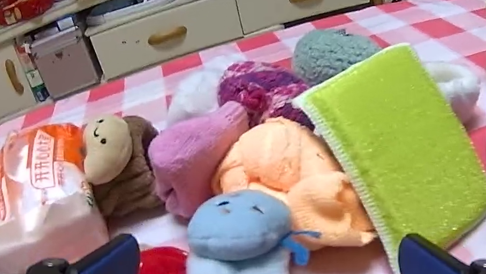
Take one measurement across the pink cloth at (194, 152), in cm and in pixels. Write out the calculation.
Physical size ≈ 3.9 cm
Endpoints: (159, 134), (218, 165)
Size in pixels = √((218 − 159)² + (165 − 134)²) = 67 px
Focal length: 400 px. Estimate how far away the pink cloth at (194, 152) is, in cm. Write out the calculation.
Depth = focal length × physical size ÷ size in pixels = 400 × 3.9 ÷ 67 = 23.3 cm
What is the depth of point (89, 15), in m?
1.26
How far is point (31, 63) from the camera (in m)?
1.21
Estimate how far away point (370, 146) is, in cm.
21.0
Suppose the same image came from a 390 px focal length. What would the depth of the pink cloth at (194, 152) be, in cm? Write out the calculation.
Depth = focal length × physical size ÷ size in pixels = 390 × 3.9 ÷ 67 = 22.7 cm
